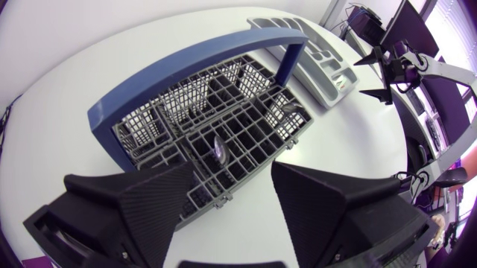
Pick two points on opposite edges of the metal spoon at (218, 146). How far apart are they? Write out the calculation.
Actual size ≈ 3.0 cm
Endpoints: (214, 137), (227, 163)
Size in pixels = √((227 − 214)² + (163 − 137)²) = 29 px
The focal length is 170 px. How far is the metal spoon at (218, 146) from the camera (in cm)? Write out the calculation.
Distance = focal length × actual size ÷ size in pixels = 170 × 3.0 ÷ 29 = 17.6 cm
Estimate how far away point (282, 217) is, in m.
0.250
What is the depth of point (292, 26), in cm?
54.4
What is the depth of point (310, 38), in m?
0.562
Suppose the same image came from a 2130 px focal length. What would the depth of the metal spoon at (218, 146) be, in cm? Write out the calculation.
Distance = focal length × actual size ÷ size in pixels = 2130 × 3.0 ÷ 29 = 220.3 cm
